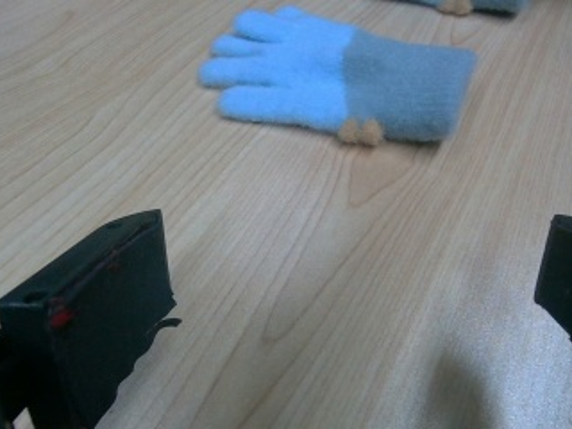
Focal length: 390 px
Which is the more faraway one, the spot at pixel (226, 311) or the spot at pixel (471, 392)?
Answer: spot at pixel (226, 311)
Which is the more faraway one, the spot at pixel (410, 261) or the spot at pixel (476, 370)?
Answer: spot at pixel (410, 261)
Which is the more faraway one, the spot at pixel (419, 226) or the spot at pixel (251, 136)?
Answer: spot at pixel (251, 136)
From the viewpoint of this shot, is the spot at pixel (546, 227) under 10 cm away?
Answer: No
